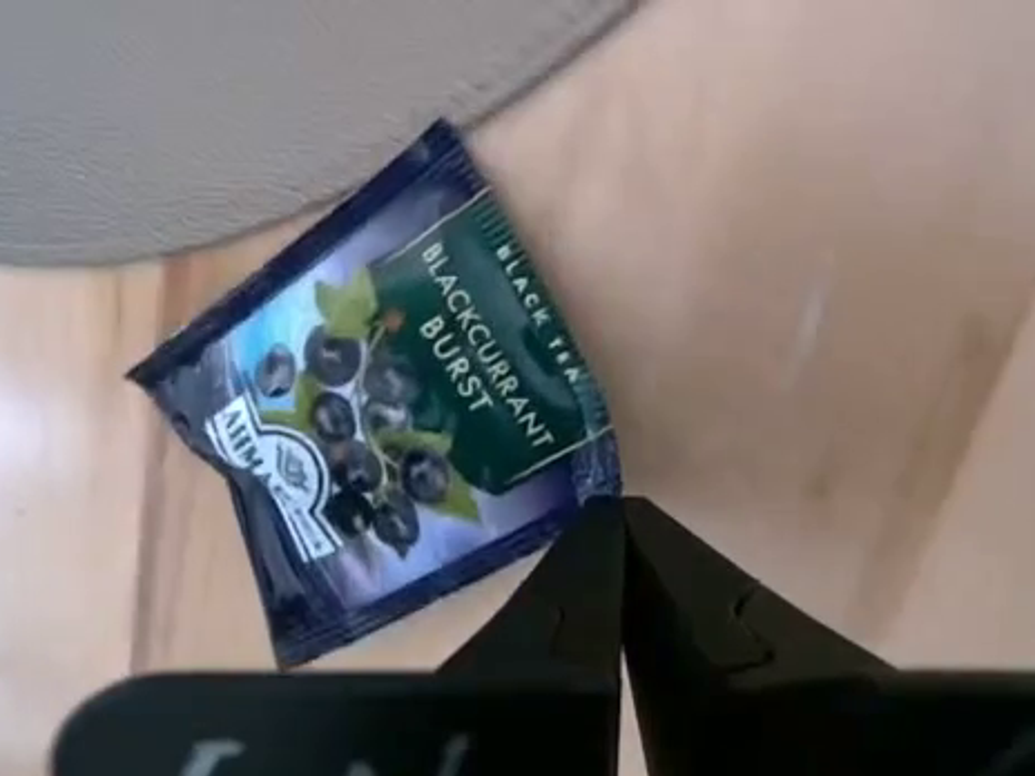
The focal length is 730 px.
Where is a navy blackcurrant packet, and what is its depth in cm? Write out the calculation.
Position in the image: (378, 389)
Edge pixels: (292, 244), (467, 580)
Size in the image = √((467 - 292)² + (580 - 244)²) = 379 px
Actual size ≈ 6.4 cm
Depth = focal length × actual size / size in the image = 730 × 6.4 / 379 = 12.3 cm
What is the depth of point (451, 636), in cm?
13.8
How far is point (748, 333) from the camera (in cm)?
11.0
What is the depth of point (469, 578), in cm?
12.5
